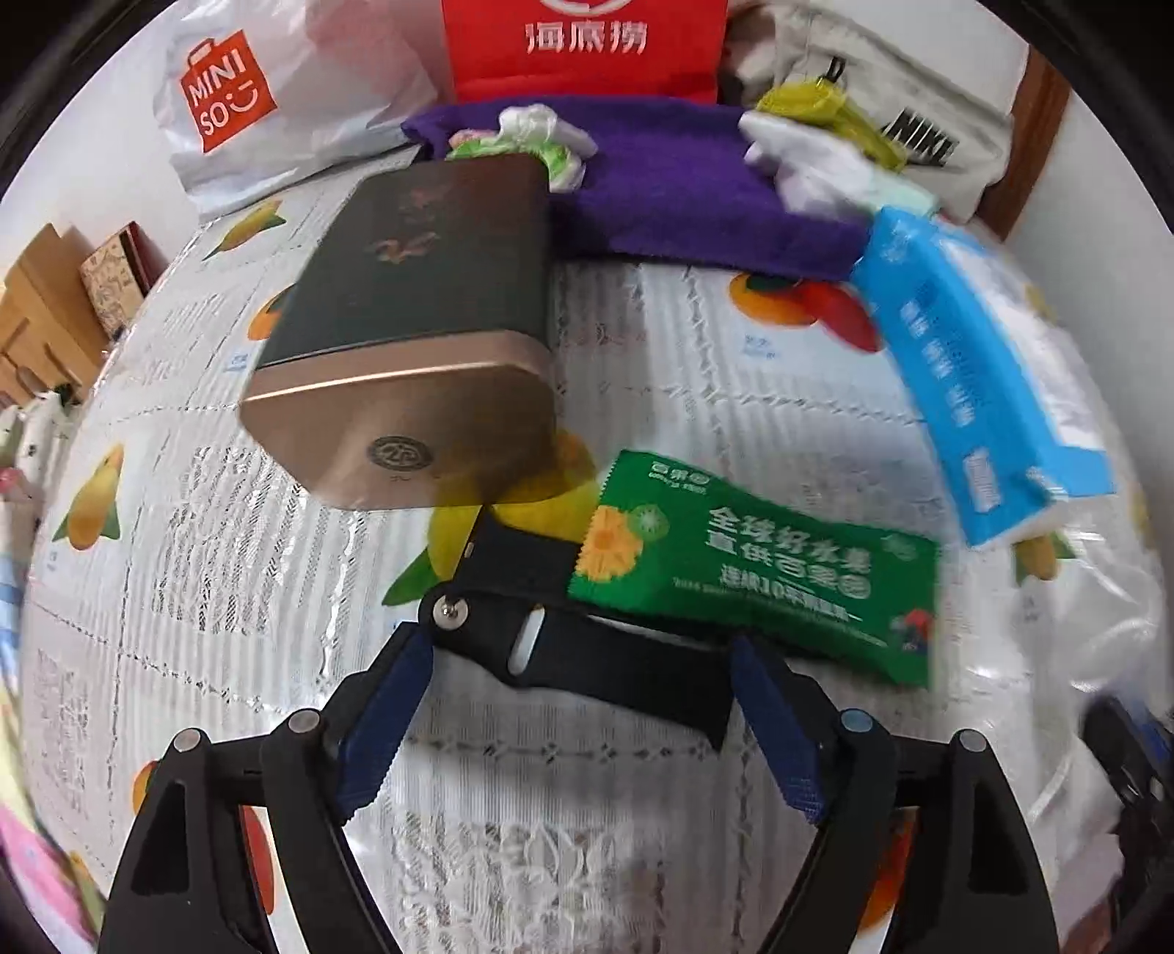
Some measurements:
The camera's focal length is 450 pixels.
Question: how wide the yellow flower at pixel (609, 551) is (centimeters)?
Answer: 1.5cm

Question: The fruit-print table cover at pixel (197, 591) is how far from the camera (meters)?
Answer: 0.121m

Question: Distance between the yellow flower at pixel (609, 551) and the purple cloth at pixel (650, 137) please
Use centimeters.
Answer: 32.9cm

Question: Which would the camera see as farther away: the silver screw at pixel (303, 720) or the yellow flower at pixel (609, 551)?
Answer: the yellow flower

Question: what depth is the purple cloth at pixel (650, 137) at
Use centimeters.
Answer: 25.6cm

